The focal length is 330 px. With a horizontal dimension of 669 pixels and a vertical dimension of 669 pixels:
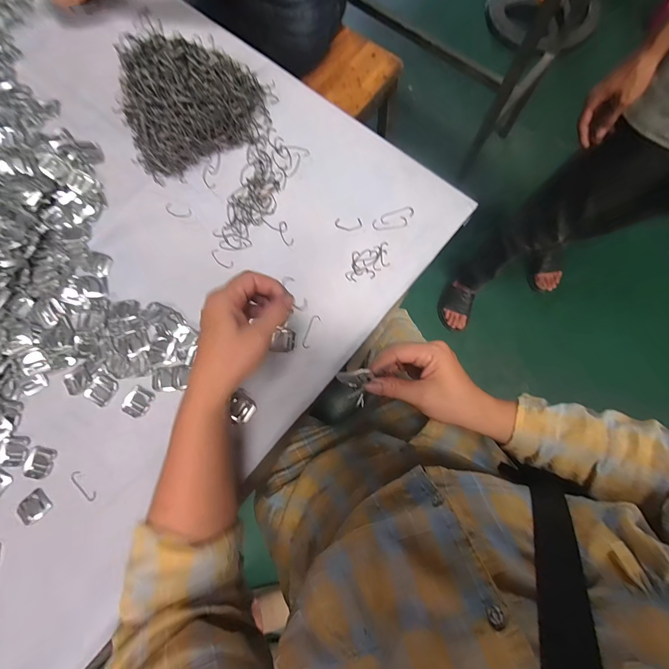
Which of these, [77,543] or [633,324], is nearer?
[77,543]

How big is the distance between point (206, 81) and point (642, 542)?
1.876ft

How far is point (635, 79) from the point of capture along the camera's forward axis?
500 millimetres

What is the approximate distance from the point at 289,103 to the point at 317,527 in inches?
22.60

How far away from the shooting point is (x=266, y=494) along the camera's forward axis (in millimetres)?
465

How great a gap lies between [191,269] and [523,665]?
0.48 m

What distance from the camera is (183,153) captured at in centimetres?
46.0

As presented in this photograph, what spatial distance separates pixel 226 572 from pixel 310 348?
0.24 metres

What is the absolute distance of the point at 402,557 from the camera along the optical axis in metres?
0.23

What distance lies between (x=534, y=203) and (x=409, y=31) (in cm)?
78.5

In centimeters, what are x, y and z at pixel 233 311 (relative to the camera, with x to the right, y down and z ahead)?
(-8.6, -2.0, 28.4)

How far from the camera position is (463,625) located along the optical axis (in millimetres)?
195

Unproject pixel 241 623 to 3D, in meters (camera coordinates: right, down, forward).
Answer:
(-0.073, 0.226, 0.261)

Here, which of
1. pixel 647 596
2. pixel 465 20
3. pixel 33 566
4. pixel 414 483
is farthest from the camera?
pixel 465 20

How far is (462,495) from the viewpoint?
267 mm

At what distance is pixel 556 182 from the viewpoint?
0.69 m

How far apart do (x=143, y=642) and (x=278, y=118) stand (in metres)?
0.60

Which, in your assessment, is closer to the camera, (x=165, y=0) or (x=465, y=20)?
(x=165, y=0)

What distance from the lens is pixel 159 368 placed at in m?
0.43

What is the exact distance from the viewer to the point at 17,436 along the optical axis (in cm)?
42.0

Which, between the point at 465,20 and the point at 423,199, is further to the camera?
the point at 465,20

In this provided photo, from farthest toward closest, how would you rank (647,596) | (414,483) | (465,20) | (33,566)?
(465,20)
(33,566)
(414,483)
(647,596)

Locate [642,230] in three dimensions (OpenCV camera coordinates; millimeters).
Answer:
(1114, -374, 1207)
